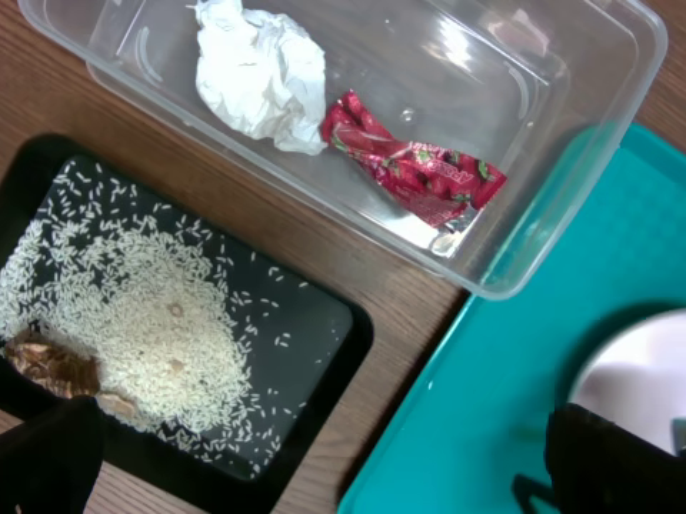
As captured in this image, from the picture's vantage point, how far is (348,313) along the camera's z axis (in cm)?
36.4

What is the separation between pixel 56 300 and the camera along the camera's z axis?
339mm

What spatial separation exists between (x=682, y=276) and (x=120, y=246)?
0.45 metres

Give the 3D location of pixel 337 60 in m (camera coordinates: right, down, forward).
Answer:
(-0.004, -0.145, 0.343)

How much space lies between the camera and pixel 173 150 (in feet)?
1.12

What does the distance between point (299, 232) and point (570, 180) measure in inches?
7.37

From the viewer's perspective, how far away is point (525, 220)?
0.36 metres

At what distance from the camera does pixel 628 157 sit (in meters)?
0.37

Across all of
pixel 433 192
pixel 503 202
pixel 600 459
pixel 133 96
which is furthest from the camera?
pixel 503 202

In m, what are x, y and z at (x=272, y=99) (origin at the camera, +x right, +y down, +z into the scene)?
(-0.047, -0.103, 0.303)

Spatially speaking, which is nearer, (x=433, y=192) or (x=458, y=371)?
(x=433, y=192)

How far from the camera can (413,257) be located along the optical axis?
0.35 metres

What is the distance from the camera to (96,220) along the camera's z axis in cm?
33.7

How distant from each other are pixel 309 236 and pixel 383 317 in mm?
87

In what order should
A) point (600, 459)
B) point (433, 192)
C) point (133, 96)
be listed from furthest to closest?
1. point (133, 96)
2. point (433, 192)
3. point (600, 459)

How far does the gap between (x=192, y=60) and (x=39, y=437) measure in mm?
318

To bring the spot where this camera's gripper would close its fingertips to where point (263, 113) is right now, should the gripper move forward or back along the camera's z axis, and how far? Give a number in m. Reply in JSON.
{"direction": "forward", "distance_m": 0.210}

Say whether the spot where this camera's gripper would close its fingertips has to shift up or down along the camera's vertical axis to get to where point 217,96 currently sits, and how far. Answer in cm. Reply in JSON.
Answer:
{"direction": "up", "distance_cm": 14.0}

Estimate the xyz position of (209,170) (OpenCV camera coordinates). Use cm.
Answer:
(-10.0, -6.5, 34.4)

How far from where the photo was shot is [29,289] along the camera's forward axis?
0.34 meters

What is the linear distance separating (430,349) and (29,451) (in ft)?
1.08

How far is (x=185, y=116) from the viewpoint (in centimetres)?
31.6

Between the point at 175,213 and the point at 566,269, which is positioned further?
the point at 566,269

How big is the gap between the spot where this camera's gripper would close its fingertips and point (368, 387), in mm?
287

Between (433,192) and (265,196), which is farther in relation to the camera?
(265,196)

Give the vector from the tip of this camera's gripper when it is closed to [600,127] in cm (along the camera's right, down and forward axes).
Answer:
(15.6, -11.0, 18.2)

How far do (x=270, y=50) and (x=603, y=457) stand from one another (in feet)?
0.97
